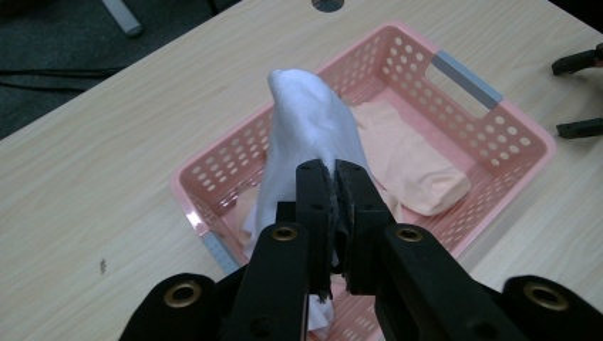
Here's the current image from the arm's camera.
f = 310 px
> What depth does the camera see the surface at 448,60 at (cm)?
31.5 cm
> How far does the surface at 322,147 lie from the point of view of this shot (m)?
0.127 m
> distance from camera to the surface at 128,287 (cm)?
31.6 cm
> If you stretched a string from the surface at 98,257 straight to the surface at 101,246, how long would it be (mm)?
12 mm
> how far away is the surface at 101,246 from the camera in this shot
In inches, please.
13.1 in
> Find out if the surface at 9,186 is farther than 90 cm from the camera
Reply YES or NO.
NO
